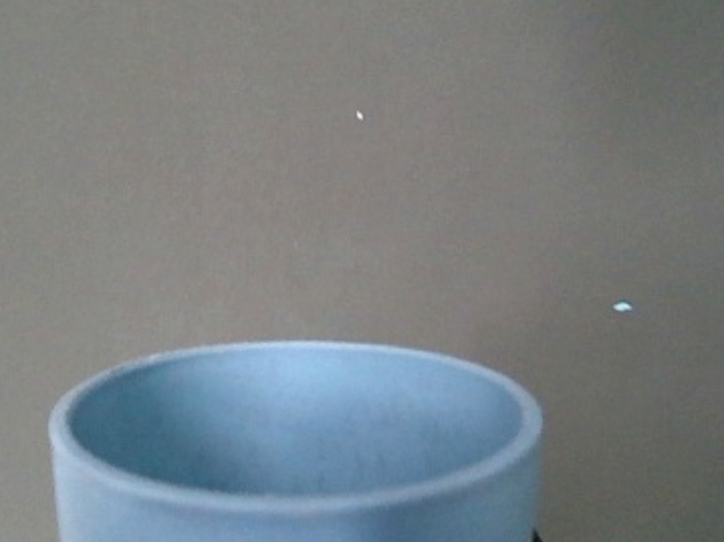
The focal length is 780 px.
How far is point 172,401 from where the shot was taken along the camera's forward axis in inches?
5.98

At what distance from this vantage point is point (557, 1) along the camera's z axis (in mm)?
347

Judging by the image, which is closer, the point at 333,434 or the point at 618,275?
the point at 333,434

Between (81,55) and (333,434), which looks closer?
(333,434)

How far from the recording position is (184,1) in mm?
360

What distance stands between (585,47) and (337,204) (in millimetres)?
135

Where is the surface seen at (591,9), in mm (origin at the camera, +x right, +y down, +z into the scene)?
(101, -115, 346)

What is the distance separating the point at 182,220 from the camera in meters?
0.395

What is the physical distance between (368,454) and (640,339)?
0.262 metres

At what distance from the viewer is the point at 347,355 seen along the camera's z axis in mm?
171

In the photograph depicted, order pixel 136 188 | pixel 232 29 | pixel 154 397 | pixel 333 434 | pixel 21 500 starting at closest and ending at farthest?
pixel 154 397, pixel 333 434, pixel 232 29, pixel 136 188, pixel 21 500

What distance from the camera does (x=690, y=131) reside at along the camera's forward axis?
1.180ft

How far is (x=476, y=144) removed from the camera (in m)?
0.370

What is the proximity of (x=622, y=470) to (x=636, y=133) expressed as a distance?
0.592ft

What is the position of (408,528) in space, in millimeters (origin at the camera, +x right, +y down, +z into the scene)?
(6, 31, 93)

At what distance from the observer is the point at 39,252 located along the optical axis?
0.408m

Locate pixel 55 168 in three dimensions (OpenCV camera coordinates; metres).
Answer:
(-0.155, -0.052, 0.392)

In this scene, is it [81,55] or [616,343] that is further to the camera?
[616,343]

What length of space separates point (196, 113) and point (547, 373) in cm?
22.0

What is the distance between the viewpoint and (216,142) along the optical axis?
1.249 ft

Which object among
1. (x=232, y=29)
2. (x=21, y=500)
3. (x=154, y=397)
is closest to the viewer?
(x=154, y=397)

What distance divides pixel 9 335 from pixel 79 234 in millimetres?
77

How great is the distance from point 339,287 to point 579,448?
6.13 inches
